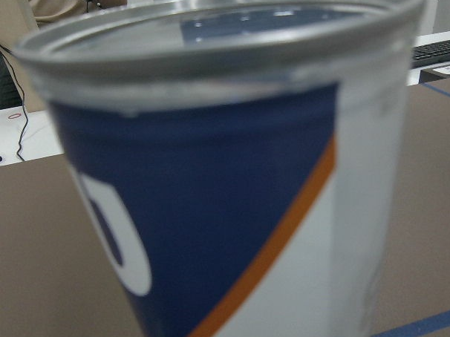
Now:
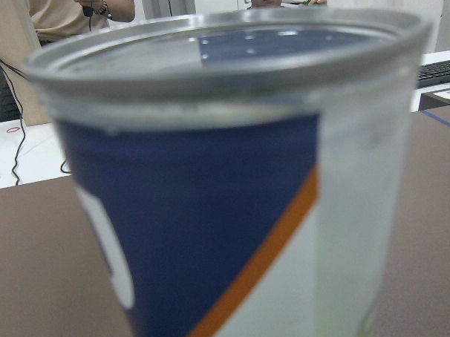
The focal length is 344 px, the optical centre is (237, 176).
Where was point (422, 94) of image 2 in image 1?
[422, 70]
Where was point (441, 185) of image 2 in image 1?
[442, 149]
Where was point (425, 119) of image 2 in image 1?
[425, 91]
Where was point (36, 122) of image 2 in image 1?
[38, 108]
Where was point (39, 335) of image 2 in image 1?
[61, 289]
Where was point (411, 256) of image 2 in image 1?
[416, 211]
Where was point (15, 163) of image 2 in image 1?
[20, 147]
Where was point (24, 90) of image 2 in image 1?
[25, 75]
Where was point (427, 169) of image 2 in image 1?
[428, 135]
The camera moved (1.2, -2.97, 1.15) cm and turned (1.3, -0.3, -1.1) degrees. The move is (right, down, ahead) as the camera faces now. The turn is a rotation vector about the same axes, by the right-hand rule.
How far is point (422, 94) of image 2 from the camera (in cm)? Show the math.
Match in image 1: (422, 70)
Lens distortion: small
Corrected for the turn = (422, 70) rotated by (-1.3, 0.3, 1.1) degrees = (425, 82)
Parallax in y = 82 - 94 = -12 px
Pixels from centre = 82 - 176 = -94 px
Depth = (focal length * move down - pixels from centre * move ahead) / parallax = (344 * (-2.97) - (-94) * 1.15) / (-12) = (-1021.68 - (-108.1)) / (-12) = -913.58 / (-12) = 76.1 cm
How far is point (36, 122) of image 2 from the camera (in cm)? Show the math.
Match in image 1: (38, 108)
Lens distortion: small
Corrected for the turn = (38, 108) rotated by (-1.3, 0.3, 1.1) degrees = (43, 113)
Parallax in y = 113 - 122 = -9 px, too small to triangulate
Estimated depth ≈ 101.7 cm
